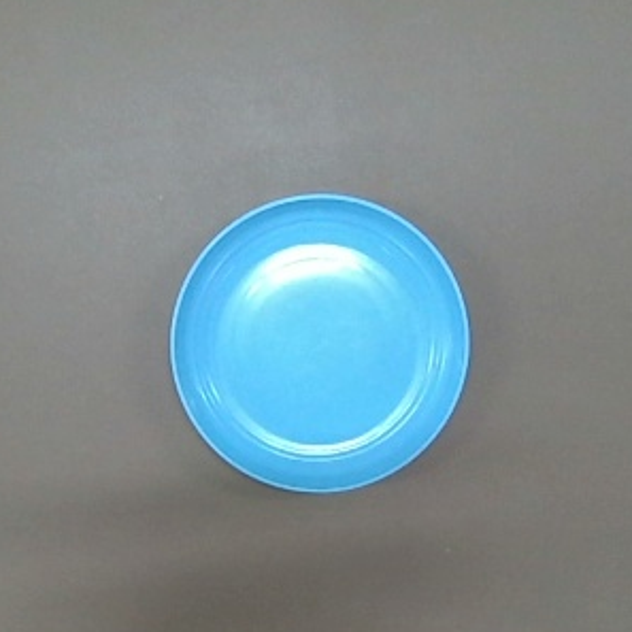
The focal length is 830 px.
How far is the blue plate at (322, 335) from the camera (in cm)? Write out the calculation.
Actual size ≈ 19.7 cm
Opposite edges: (171, 342), (469, 342)
Size in the image = 469 - 171 = 298 px
Distance from the camera = focal length × actual size / size in the image = 830 × 19.7 / 298 = 54.9 cm
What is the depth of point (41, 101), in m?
0.544
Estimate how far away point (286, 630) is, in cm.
60.3
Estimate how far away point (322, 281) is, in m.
0.557
